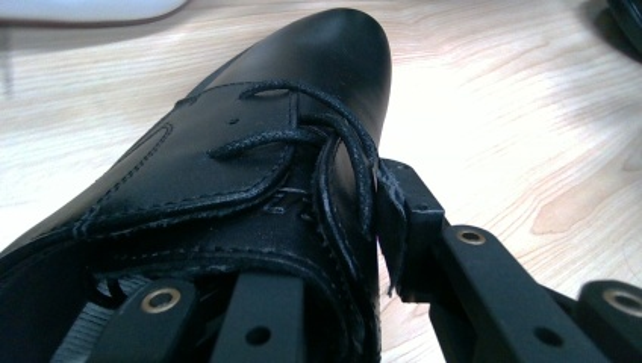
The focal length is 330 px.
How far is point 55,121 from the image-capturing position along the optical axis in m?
0.158

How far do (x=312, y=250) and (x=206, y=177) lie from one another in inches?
1.23

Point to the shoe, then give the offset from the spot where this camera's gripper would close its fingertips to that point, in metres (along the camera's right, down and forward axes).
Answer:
(250, 152), offset (-0.028, -0.010, -0.025)

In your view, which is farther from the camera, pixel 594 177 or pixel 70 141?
pixel 594 177

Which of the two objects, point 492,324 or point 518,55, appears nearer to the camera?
point 492,324

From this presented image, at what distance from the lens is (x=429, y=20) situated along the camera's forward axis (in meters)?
0.265

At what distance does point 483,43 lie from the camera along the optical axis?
27.6cm

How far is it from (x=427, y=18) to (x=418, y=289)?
0.250 m

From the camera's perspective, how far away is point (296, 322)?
0.173 ft

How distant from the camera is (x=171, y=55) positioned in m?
0.188

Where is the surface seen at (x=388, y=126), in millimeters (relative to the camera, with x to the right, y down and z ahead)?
(44, -36, 216)

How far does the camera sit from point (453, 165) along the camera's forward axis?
0.721 ft

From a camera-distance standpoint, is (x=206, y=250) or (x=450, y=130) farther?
(x=450, y=130)

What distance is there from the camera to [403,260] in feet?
0.259

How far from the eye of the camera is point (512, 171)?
234 millimetres

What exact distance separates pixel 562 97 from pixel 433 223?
28.7cm

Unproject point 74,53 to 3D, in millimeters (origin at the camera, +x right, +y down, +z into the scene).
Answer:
(-130, -68, 172)

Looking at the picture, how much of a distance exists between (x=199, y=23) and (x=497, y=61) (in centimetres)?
23.3
